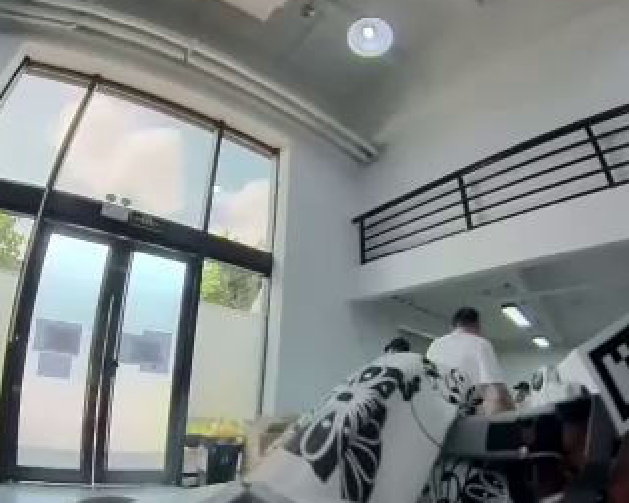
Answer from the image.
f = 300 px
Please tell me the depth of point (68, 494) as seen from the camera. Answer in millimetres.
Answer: 1331 millimetres
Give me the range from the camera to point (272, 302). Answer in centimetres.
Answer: 342.5 centimetres
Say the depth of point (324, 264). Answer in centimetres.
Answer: 395.2 centimetres
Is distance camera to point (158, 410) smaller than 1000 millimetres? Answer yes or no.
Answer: No
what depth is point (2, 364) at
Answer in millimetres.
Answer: 1517 millimetres
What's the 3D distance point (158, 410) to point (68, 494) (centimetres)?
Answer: 111.9 centimetres
